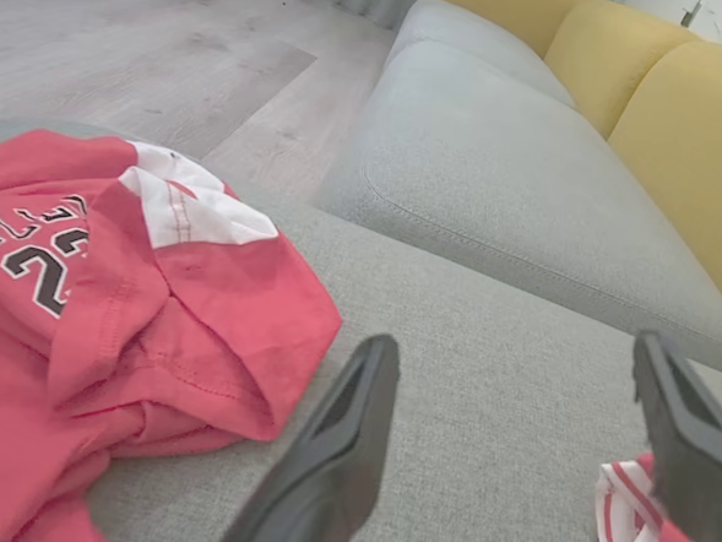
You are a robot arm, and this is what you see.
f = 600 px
[request] Is the distance from the camera to pixel x=276, y=278 greater than the distance to the grey sofa seat near x=511, y=189? Answer in JSON.
[reply] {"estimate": false}
[request] Could you estimate how far pixel x=417, y=276 is from the camera (centimeters)? Answer in JSON.
[reply] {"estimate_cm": 42.2}
[request] What depth would a depth sensor at the camera report for pixel x=511, y=250 (centimeters)? Answer in JSON.
[reply] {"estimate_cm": 62.8}
[request] What's the distance from my viewpoint to pixel x=397, y=202 (centimeters)? Answer in JSON.
[reply] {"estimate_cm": 63.3}
[request] Who's farther from the camera here, pixel x=326, y=269 or pixel x=579, y=259? Answer in JSON.
[reply] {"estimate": "pixel x=579, y=259"}
[request] How far does pixel x=124, y=473 lie from the point of view of this shot (centimeters)? Answer in JSON.
[reply] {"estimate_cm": 22.5}
[request] Find the real distance, not the image one, between the grey sofa seat near x=511, y=189 and pixel x=326, y=269. Give it in centimeters. Answer in JSON.
[reply] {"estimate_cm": 39.0}
[request] Distance from pixel x=511, y=250 to pixel x=276, y=278 (centimeters)? Answer in JSON.
[reply] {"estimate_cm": 37.9}
